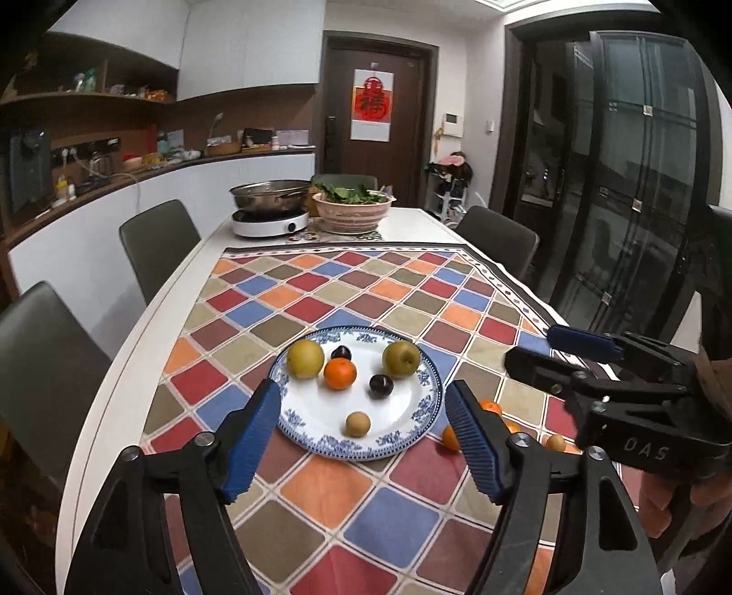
From the blue-and-white plate located at (314, 414) to the orange located at (339, 372) it is 2 inches.
The orange located at (339, 372) lies at roughly 13 inches from the camera.
The z-distance from the camera to the blue-and-white plate is 12 inches.
